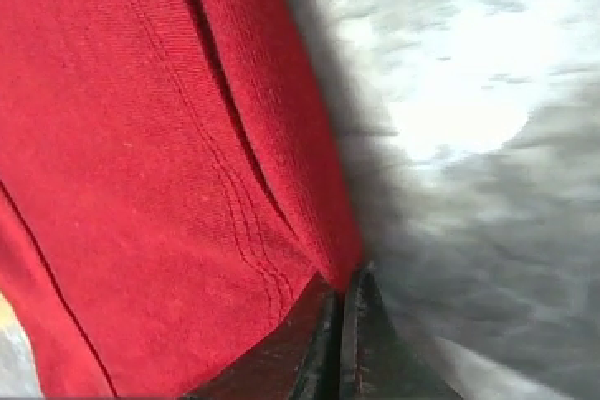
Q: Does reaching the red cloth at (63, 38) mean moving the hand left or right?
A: left
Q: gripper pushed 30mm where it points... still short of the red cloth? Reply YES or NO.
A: YES
